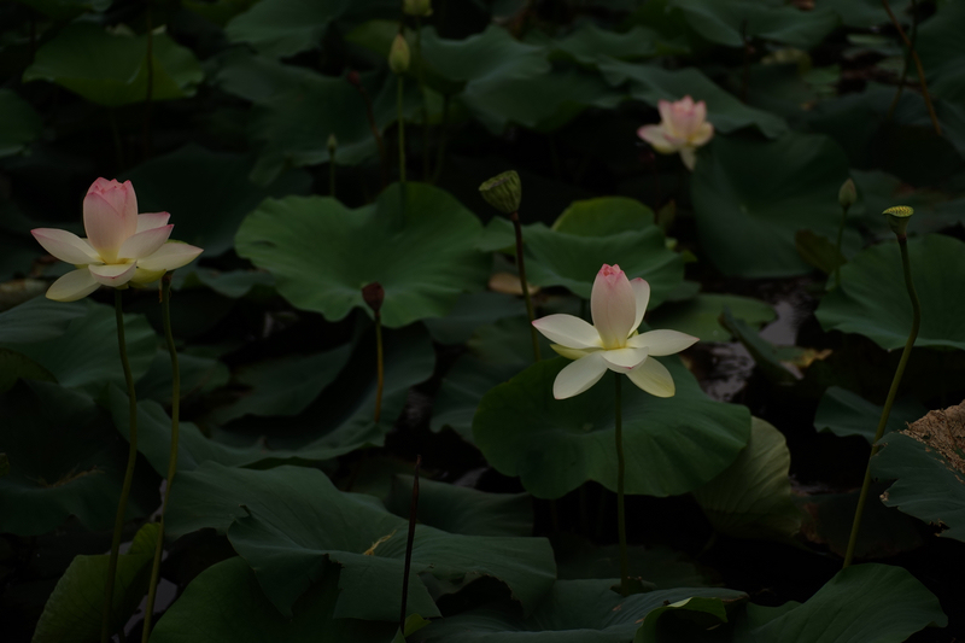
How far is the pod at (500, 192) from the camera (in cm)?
365.0
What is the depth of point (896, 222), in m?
3.281
